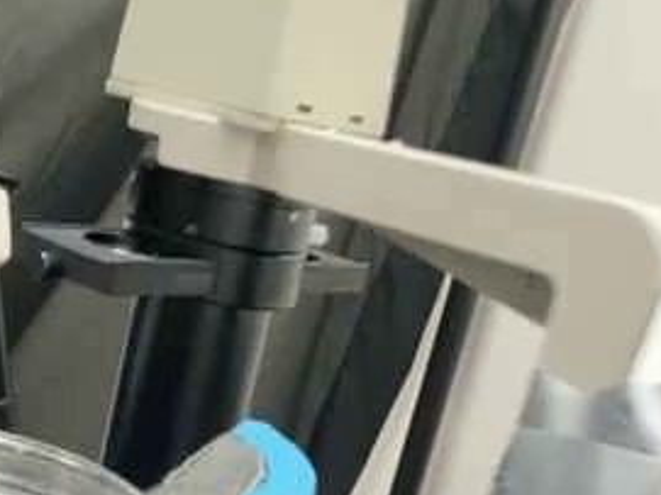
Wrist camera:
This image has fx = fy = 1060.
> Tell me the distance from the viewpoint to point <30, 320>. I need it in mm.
About 953 mm
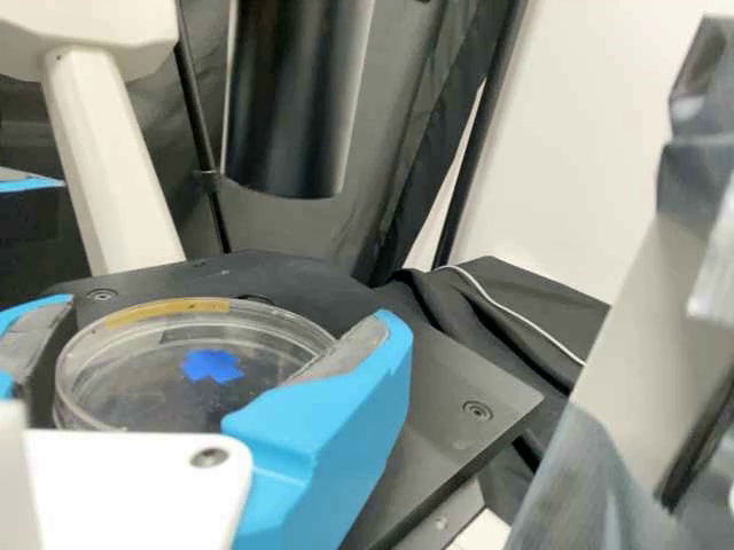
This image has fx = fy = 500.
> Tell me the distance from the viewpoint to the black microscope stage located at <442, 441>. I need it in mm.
About 193 mm
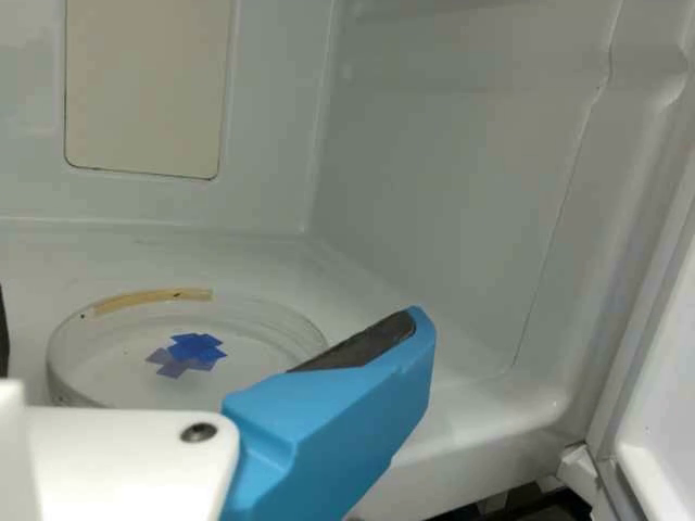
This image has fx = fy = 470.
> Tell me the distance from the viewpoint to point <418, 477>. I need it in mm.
About 170 mm
